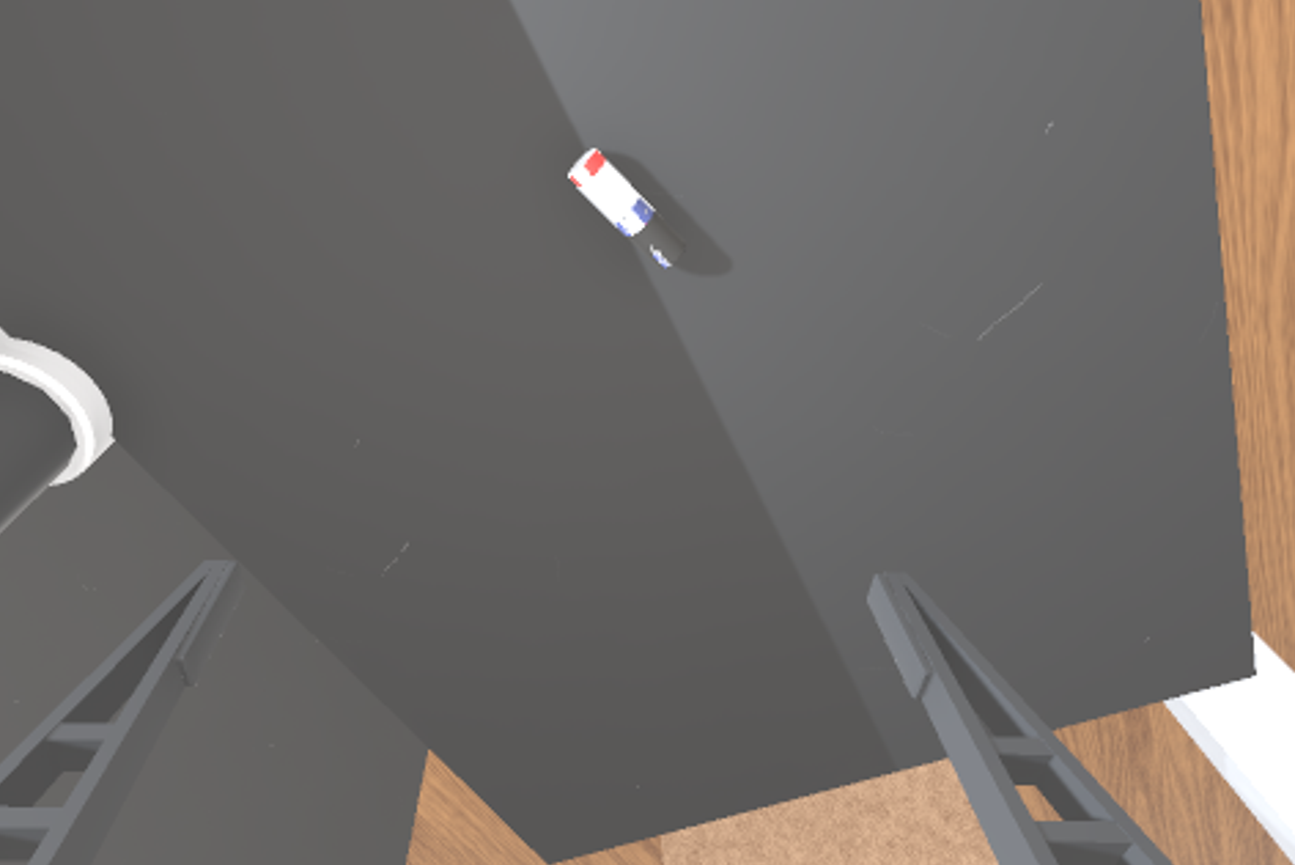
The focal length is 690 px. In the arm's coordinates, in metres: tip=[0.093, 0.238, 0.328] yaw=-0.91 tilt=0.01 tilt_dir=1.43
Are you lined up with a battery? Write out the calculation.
Battery: pixel (626, 210)
Spot straight below the gripper: (572, 181)
Error right in the picture: about 0.027 m
Error up in the picture: about -0.008 m
Picture right, in the arm's axes = (cos(yaw), sin(yaw)) = (cos(-0.91), sin(-0.91)) = (0.614, -0.790)
Picture up, in the arm's axes = (-sin(yaw), cos(yaw)) = (0.790, 0.614)
Move = error right * picture right + error up * picture up = 0.027 * (0.614, -0.790) + (-0.008) * (0.790, 0.614) = (0.010, -0.026) m
New position = tip + move = (0.093, 0.238) + (0.010, -0.026) = (0.103, 0.212) m
Distance to move = sqrt(0.010^2 + (-0.026)^2) = 0.028 m
Lined up (within 0.02 m)? 0.028 >= 0.02, so no
